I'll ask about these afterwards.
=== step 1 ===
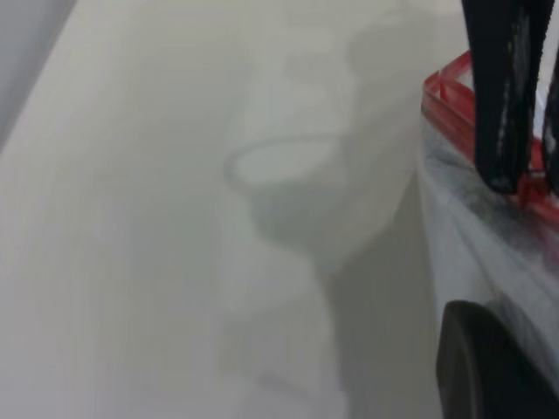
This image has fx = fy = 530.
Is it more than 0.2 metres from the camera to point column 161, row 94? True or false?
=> True
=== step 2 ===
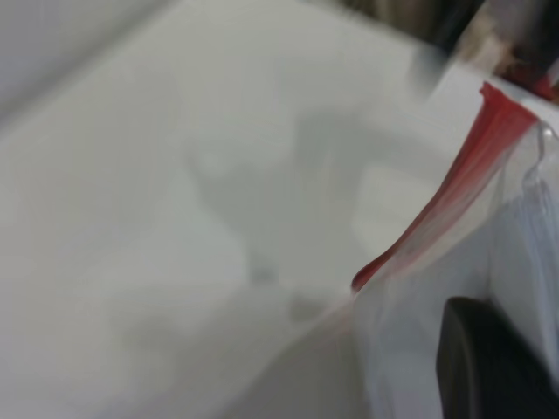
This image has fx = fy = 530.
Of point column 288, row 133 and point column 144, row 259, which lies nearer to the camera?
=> Point column 144, row 259
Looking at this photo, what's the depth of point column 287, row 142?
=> Approx. 0.459 metres
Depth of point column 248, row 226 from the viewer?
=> Approx. 0.377 metres
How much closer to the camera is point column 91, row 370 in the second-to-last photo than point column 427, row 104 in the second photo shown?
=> 0.301 metres
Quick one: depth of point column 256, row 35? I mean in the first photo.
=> Approx. 0.399 metres
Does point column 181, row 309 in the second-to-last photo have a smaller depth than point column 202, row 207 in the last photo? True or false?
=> True
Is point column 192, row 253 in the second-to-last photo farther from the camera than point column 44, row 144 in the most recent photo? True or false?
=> False
